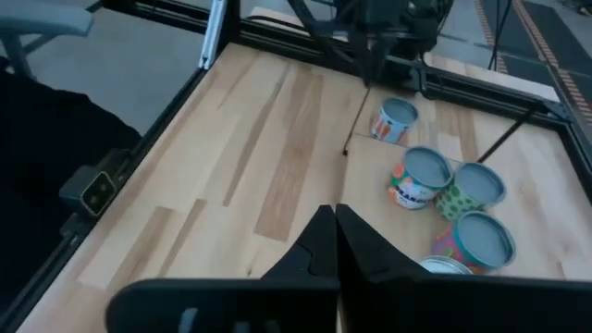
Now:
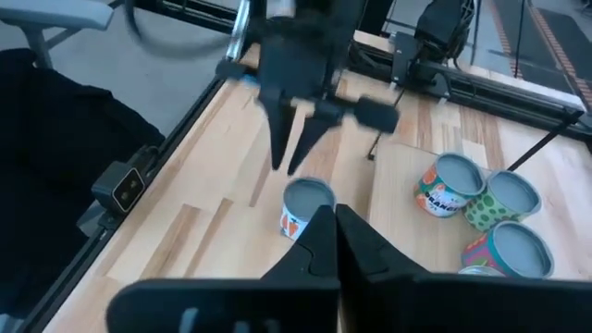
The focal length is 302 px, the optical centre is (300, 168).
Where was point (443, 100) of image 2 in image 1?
[419, 94]
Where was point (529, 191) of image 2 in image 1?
[496, 181]
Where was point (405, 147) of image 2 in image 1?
[377, 142]
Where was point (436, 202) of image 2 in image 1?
[405, 194]
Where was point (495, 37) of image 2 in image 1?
[479, 30]
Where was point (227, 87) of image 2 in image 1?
[201, 87]
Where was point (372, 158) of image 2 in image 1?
[345, 154]
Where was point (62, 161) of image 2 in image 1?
[39, 167]
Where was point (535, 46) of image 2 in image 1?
[518, 38]
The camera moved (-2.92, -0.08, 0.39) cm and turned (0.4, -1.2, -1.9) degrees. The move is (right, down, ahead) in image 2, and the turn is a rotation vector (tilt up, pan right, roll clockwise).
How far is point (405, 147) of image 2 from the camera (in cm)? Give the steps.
In image 1: (377, 142)
Lens distortion: small
With the camera's turn undone = (377, 142) rotated by (-0.4, 1.2, 1.9) degrees = (385, 147)
Parallax in x = 385 - 405 = -20 px
Pixels from centre = 385 - 300 = 85 px
Depth = (focal length × move right - pixels from centre × move ahead) / parallax = (302 × (-2.92) - 85 × 0.39) / (-20) = (-881.84 - 33.15) / (-20) = -914.99 / (-20) = 45.7 cm
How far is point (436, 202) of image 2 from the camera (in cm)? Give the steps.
In image 1: (405, 194)
Lens distortion: small
With the camera's turn undone = (405, 194) rotated by (-0.4, 1.2, 1.9) degrees = (411, 200)
Parallax in x = 411 - 436 = -25 px
Pixels from centre = 411 - 300 = 111 px
Depth = (focal length × move right - pixels from centre × move ahead) / parallax = (302 × (-2.92) - 111 × 0.39) / (-25) = (-881.84 - 43.29) / (-25) = -925.13 / (-25) = 37.0 cm
